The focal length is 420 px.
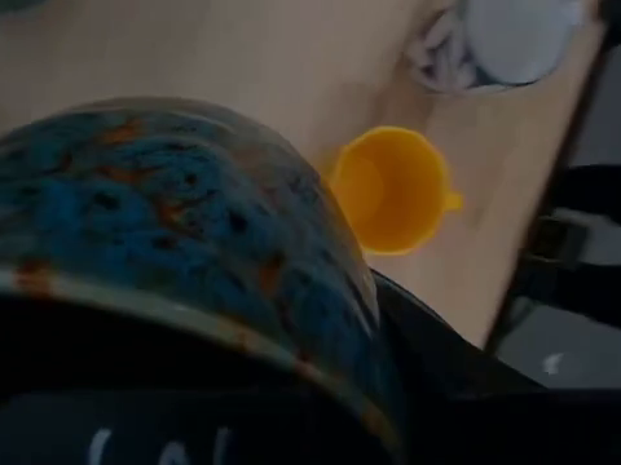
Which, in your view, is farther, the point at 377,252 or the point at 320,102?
the point at 320,102

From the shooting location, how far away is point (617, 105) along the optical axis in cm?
44.5

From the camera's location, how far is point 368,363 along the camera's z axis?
71 mm

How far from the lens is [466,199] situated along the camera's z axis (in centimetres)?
41.2

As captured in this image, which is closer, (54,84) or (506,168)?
(54,84)

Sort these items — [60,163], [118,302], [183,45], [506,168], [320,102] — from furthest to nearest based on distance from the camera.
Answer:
[506,168]
[320,102]
[183,45]
[60,163]
[118,302]

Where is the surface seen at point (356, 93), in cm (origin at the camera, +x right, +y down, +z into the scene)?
(4.1, -12.3, 37.2)

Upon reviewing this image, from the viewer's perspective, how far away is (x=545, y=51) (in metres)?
0.290

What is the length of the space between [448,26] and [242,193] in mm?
274

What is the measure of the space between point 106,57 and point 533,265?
42.8 cm

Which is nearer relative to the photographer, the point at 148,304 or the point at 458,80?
the point at 148,304

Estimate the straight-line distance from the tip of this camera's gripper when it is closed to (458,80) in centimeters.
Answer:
26.1

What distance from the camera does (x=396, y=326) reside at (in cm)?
8.1

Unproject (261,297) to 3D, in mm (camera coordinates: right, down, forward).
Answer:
(-7, 10, 65)

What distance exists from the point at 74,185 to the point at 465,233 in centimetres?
39.9

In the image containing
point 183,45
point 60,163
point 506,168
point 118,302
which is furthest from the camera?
point 506,168

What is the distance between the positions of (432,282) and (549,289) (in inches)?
4.64

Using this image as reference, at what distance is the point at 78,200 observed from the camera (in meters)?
0.066

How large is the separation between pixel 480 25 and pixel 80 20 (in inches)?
11.31

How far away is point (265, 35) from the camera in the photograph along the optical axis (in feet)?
1.140

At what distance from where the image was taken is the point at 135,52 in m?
0.326

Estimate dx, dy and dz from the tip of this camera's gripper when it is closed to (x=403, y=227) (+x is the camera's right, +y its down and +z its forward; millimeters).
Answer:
(59, -24, 216)

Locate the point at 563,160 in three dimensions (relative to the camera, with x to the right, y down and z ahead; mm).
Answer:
(269, -76, 435)

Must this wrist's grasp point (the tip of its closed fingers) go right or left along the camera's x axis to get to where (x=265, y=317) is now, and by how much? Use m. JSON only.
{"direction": "left", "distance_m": 0.020}

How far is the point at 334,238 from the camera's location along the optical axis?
0.093m

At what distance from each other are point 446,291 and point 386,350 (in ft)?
1.198

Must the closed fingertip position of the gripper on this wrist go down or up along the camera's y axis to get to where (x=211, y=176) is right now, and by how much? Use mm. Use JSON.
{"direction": "up", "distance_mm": 31}
